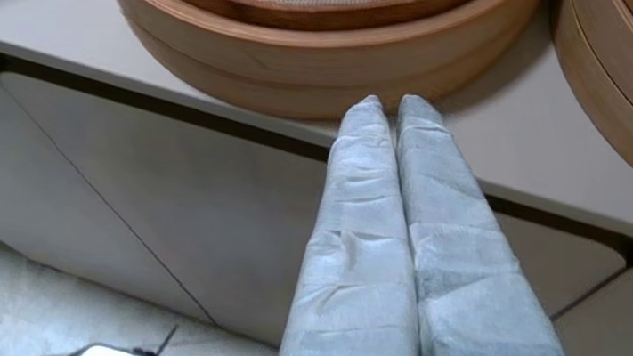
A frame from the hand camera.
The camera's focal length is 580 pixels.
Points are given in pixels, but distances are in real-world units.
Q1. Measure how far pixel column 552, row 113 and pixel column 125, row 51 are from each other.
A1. About 24.8 centimeters.

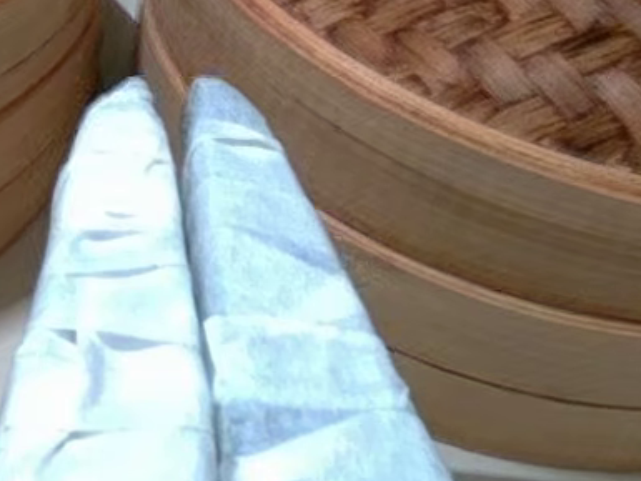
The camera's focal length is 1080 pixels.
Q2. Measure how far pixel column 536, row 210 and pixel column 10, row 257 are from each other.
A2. About 17.5 centimeters.

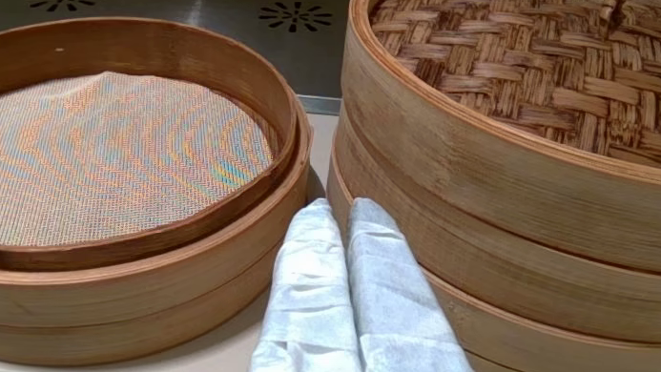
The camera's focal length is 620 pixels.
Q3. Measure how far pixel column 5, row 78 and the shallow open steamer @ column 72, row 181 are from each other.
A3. About 13.1 centimeters.

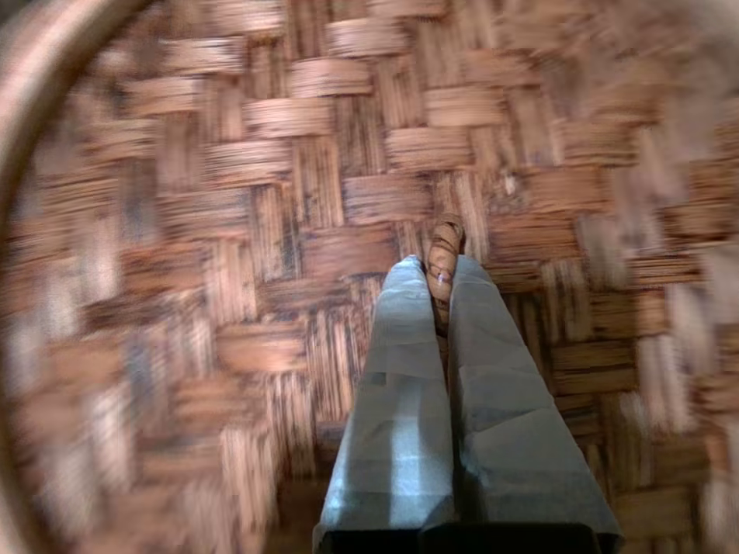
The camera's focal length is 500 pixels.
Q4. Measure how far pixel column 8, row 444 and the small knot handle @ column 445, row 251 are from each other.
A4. About 14.2 centimeters.

